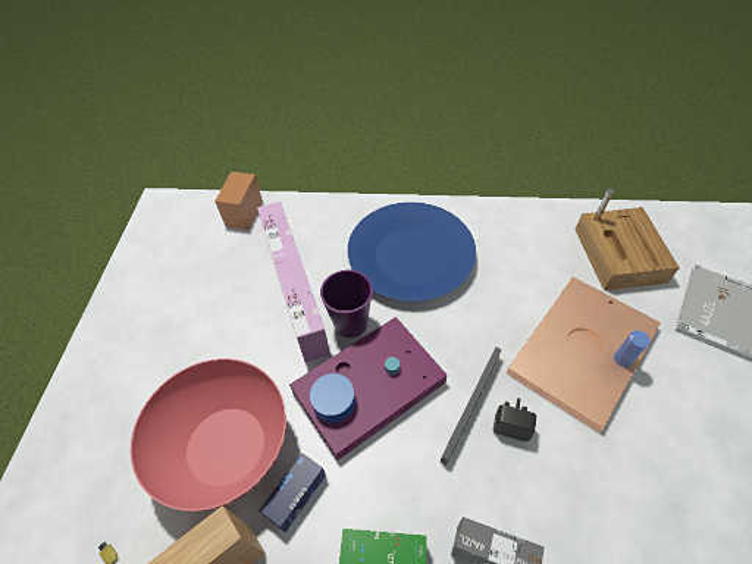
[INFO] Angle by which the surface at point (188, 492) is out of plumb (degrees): 36
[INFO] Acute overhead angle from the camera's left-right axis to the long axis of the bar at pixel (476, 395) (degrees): 60
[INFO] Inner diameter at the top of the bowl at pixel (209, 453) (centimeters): 17
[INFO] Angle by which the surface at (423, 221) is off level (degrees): 24
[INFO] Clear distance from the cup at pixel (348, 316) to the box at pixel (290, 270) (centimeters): 1
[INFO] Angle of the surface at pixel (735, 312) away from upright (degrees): 90
